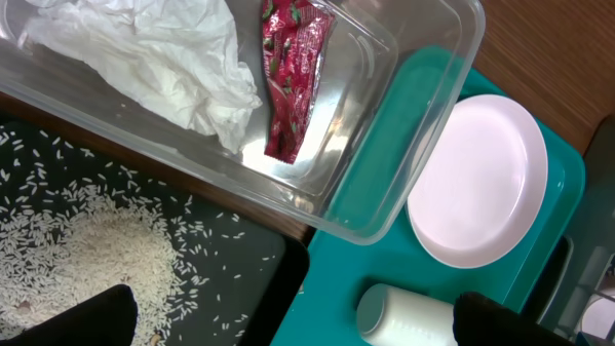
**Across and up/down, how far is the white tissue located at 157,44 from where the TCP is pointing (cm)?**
9.7 cm left / 5.9 cm up

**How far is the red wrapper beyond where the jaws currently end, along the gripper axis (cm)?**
21.5 cm

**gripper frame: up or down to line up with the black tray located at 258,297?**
down

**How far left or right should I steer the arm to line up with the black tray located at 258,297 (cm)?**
3.7 cm left

